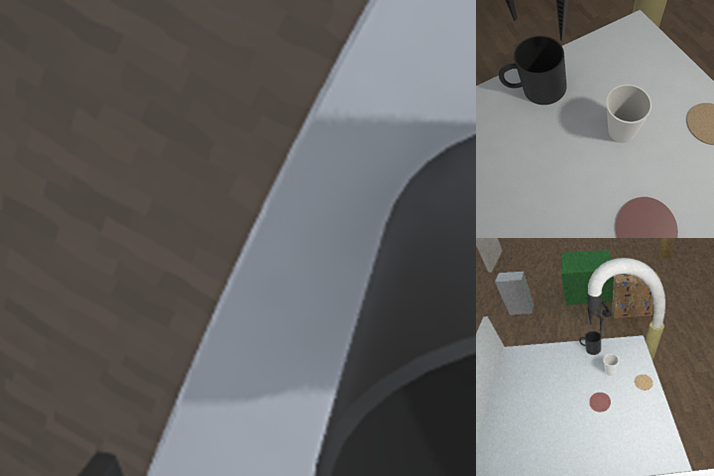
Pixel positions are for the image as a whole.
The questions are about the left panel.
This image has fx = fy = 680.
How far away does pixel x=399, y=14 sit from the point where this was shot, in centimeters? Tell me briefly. Pixel x=399, y=14 has a depth from the camera of 17.4 cm.
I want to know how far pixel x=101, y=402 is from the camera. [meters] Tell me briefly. The depth of pixel x=101, y=402 is 1.176 m.
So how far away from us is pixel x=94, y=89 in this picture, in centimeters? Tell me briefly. The camera is separated from pixel x=94, y=89 by 91.1 cm.
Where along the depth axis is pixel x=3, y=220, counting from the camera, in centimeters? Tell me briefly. From the viewpoint of this photo, pixel x=3, y=220 is 106.9 cm away.
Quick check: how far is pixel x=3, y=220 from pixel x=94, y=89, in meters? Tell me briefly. The distance separating pixel x=3, y=220 and pixel x=94, y=89 is roughly 0.295 m.
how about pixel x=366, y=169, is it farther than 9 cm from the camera yes
